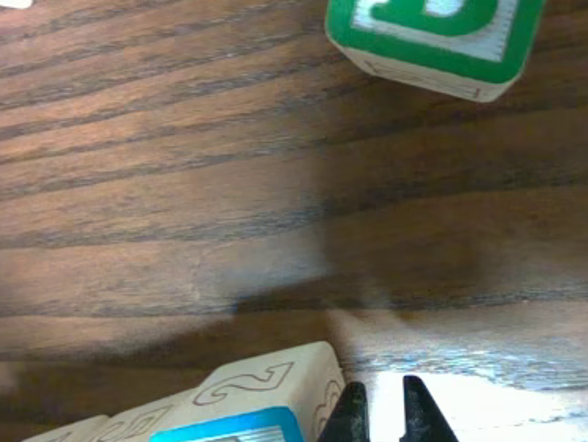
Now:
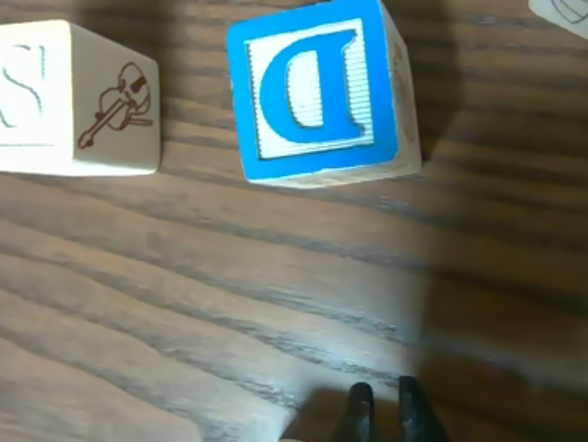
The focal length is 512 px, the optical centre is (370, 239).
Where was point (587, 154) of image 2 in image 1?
[21, 104]
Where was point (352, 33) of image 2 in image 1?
out of view
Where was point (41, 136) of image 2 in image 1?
out of view
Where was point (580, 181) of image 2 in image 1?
[27, 129]
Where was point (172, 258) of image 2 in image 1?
out of view
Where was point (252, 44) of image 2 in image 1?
out of view
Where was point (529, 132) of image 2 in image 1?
out of view
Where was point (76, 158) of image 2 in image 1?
out of view
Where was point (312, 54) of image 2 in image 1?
out of view
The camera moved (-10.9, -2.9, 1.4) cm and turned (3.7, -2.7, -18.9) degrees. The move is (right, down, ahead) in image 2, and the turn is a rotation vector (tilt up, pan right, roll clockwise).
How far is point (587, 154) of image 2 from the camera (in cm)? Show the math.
In image 1: (21, 104)
Lens distortion: small
With the camera's turn undone = (21, 104) rotated by (-3.7, 2.7, 18.9) degrees = (115, 45)
Disparity in x = 115 - 587 = -472 px
Pixels from centre = 115 - 370 = -255 px
Depth = (focal length * move right - pixels from centre * move ahead) / disparity = (512 * (-10.9) - (-255) * 1.4) / (-472) = (-5580.8 - (-357)) / (-472) = -5223.8 / (-472) = 11.1 cm
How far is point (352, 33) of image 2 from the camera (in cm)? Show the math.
In image 1: out of view, so can't triangulate
Depth: about 9.0 cm
